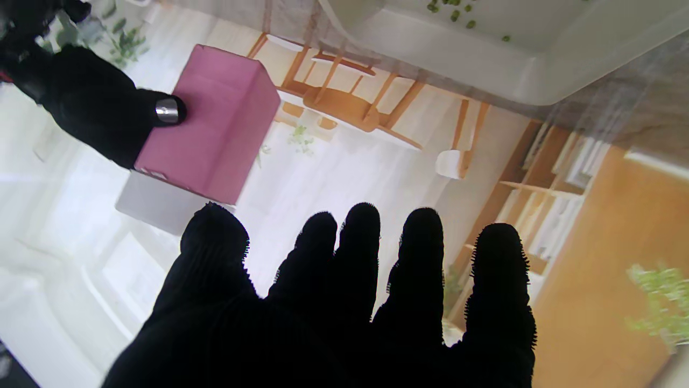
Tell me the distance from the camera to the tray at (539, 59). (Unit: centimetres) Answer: 26.5 centimeters.
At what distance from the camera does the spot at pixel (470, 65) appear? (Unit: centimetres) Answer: 29.5 centimeters.
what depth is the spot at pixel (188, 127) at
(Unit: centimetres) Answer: 19.9 centimeters.
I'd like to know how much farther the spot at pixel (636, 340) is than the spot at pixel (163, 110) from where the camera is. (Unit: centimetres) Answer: 17.7 centimeters.
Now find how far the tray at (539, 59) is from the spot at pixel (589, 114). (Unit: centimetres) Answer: 15.8 centimeters.
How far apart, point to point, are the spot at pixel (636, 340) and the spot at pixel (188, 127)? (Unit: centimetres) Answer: 55.5 centimeters.
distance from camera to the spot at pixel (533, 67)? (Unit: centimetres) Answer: 27.2 centimeters.
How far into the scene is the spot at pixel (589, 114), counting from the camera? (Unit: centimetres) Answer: 35.7 centimeters.
